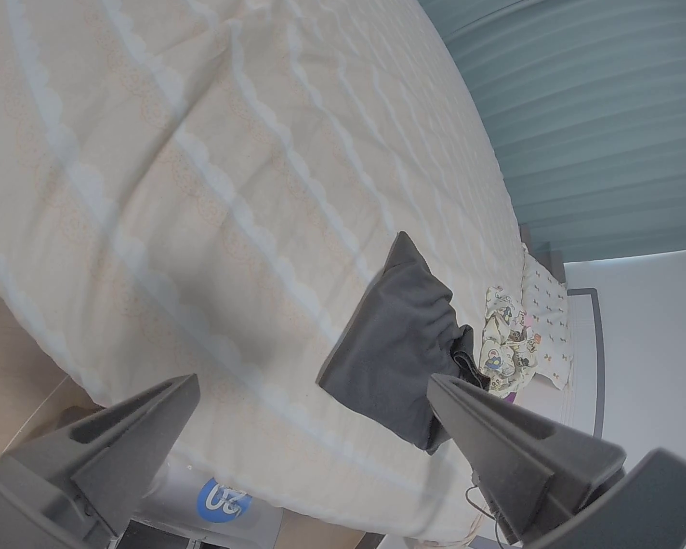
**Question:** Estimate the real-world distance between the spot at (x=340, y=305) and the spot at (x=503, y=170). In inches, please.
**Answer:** 66.6

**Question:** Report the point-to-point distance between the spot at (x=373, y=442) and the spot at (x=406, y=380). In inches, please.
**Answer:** 3.2

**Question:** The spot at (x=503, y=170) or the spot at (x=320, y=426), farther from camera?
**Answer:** spot at (x=503, y=170)

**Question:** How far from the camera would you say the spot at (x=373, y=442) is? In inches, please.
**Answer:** 10.1

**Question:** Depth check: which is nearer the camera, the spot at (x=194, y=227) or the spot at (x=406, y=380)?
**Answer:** spot at (x=194, y=227)

